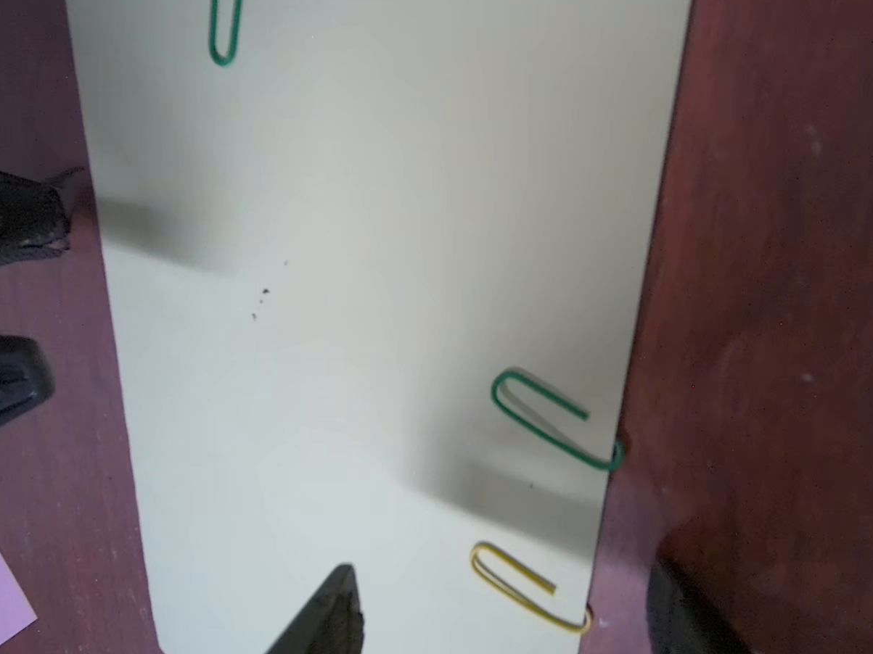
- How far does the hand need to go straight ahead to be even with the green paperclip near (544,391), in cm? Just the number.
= 1.8
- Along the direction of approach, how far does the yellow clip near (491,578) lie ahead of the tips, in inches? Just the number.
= 0.5
